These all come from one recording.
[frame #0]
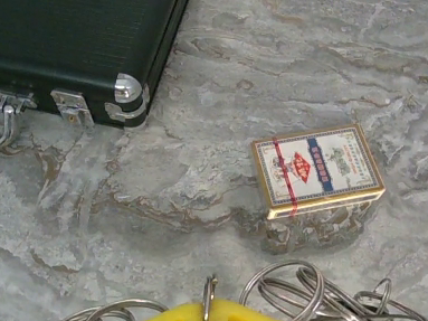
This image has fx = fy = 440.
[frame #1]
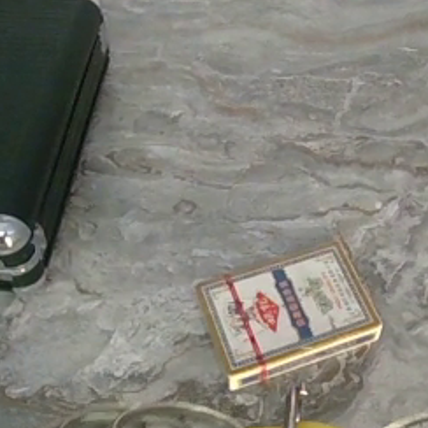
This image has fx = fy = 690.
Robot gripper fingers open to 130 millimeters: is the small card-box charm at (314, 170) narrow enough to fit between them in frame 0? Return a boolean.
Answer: true
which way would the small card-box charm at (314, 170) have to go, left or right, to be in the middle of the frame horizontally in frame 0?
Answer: left
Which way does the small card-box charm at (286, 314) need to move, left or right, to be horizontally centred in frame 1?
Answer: left
